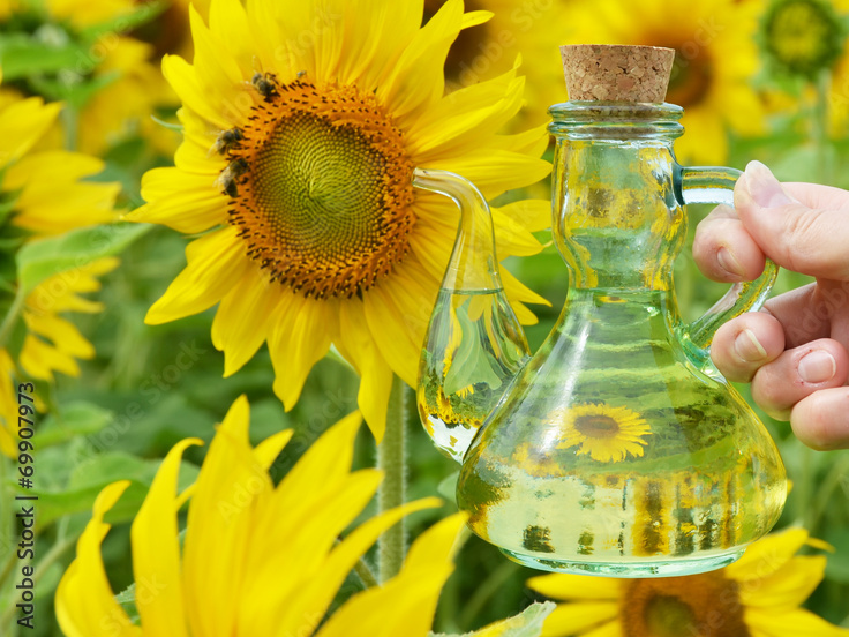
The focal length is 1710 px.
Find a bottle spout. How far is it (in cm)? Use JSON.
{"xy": [466, 326], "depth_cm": 48.0}
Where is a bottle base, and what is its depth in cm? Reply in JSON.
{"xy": [628, 566], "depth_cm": 44.4}
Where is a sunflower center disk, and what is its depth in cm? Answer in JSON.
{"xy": [322, 190], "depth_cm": 57.3}
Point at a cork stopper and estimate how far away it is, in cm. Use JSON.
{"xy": [616, 72], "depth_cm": 46.1}
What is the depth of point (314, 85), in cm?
58.0
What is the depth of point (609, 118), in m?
0.46
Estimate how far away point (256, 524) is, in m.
0.43
